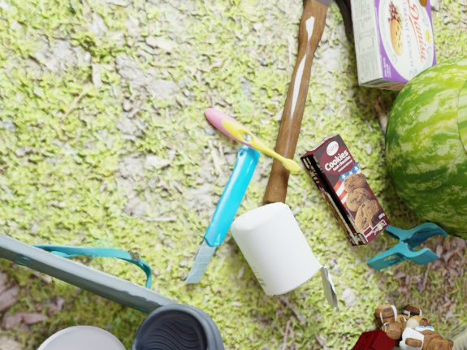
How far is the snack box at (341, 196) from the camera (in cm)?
98.3
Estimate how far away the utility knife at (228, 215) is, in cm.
89.9
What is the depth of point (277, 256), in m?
0.86
